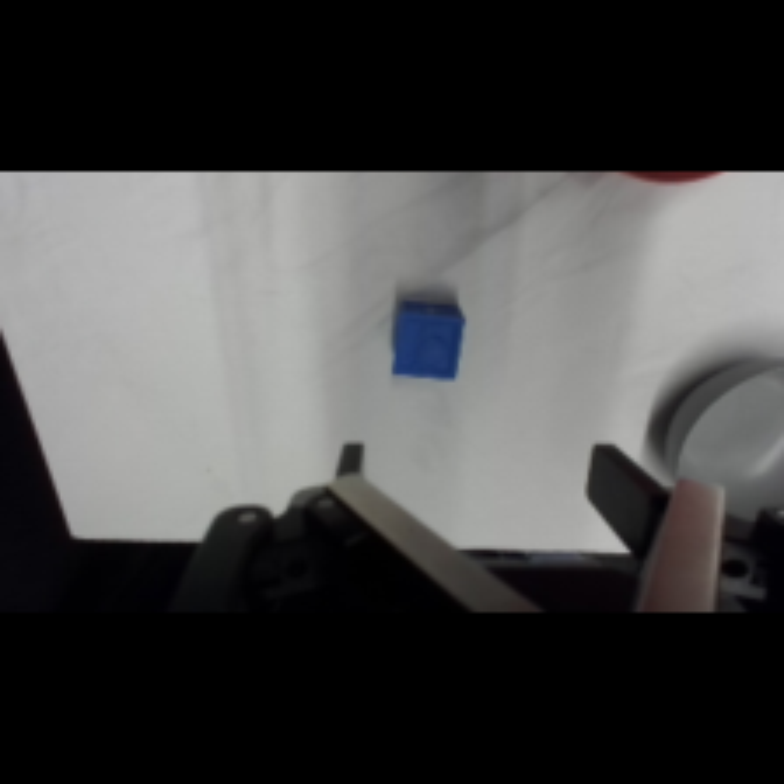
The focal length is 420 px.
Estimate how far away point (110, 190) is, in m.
0.37
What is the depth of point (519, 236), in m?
0.37
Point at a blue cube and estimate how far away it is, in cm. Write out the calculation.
Pixel: (428, 337)
Edge pixels: (424, 375), (432, 305)
Span in pixels = sqrt((432 - 424)^2 + (375 - 305)^2) = 70 px
Actual span ≈ 6.0 cm
Distance = focal length * actual span / span in pixels = 420 * 6.0 / 70 = 36.0 cm
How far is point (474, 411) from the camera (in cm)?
43.8
